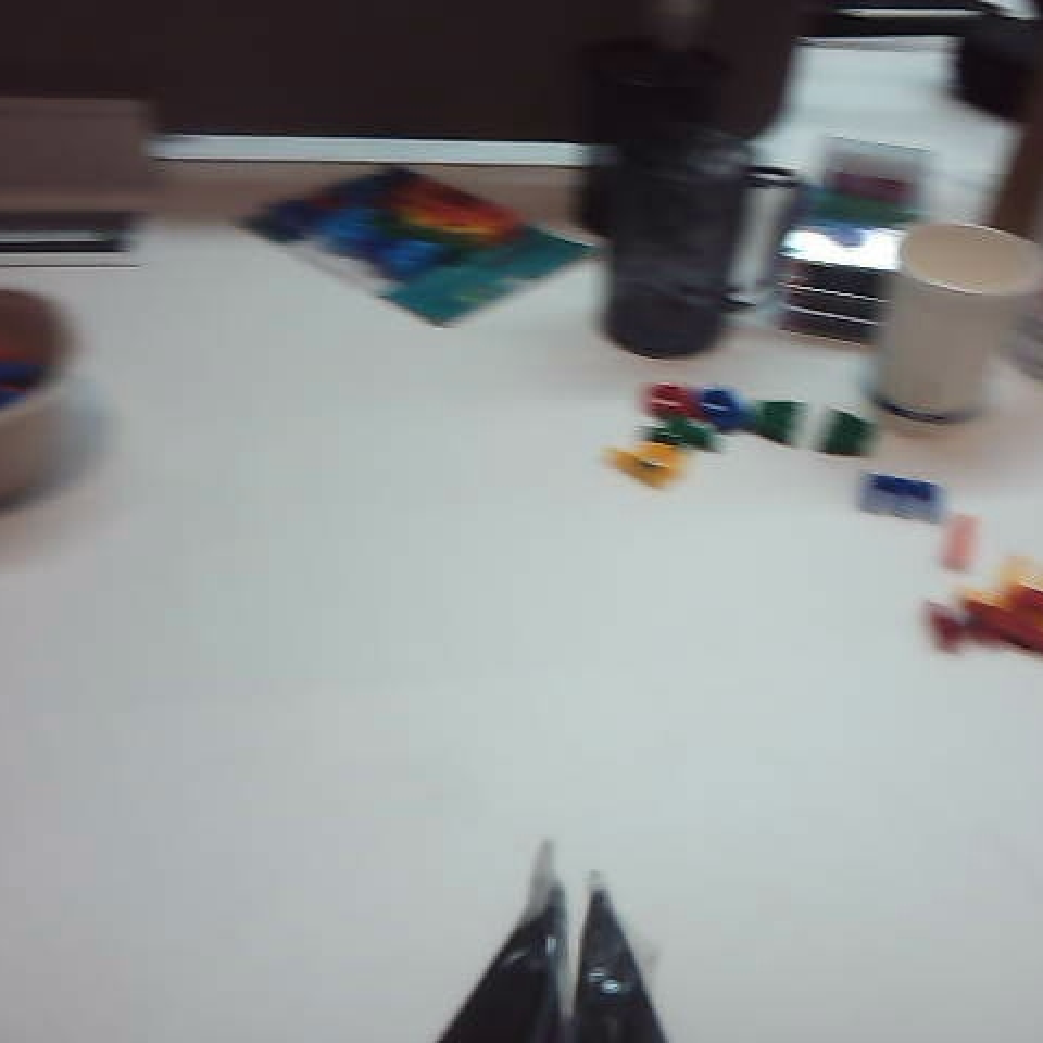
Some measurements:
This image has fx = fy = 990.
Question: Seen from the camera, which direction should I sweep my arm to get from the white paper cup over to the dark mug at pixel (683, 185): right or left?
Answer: left

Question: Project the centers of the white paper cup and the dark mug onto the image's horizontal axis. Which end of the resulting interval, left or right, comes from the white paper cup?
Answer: right

